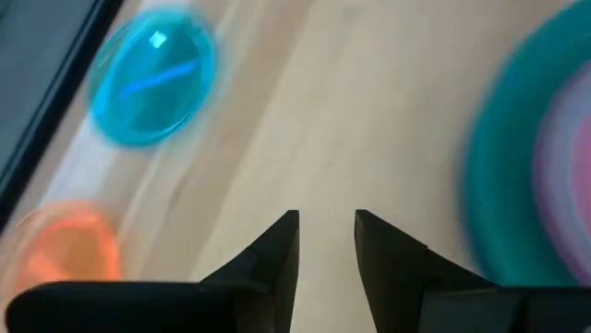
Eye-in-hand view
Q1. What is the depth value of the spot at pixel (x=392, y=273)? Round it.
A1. Approximately 7 cm.

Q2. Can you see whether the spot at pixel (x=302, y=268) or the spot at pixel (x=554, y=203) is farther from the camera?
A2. The spot at pixel (x=302, y=268).

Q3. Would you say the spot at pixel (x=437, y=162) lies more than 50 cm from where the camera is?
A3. Nope.

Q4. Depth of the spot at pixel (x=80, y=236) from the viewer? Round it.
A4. Approximately 30 cm.

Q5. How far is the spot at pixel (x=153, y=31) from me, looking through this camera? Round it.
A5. Approximately 34 cm.

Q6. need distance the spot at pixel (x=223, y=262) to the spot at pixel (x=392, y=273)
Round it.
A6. Approximately 21 cm.

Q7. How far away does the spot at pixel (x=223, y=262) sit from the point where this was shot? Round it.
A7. Approximately 26 cm.

